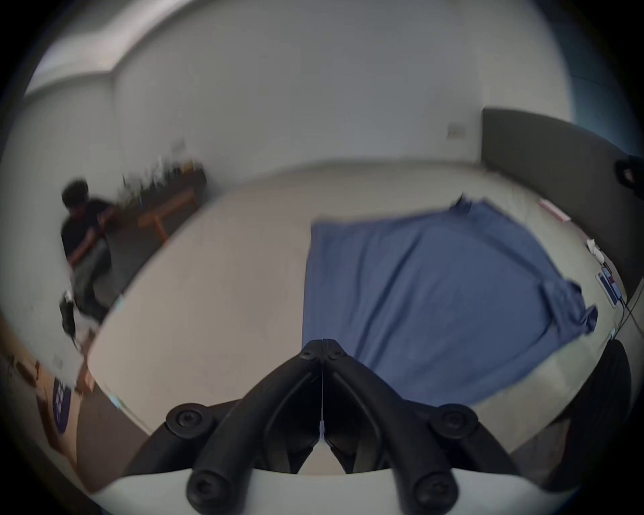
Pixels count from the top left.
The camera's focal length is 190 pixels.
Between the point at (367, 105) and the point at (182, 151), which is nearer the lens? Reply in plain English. The point at (367, 105), it seems.
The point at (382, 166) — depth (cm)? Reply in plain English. Approximately 102.4 centimeters.
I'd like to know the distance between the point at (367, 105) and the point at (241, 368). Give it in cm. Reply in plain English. 146.4 centimeters
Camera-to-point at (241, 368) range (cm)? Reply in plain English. 24.7 centimeters.
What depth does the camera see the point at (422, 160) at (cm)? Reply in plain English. Its depth is about 106.9 centimeters.
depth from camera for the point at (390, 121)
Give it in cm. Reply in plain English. It's about 103.9 centimeters away.
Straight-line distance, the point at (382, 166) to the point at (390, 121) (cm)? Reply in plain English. Just about 40.1 centimeters.
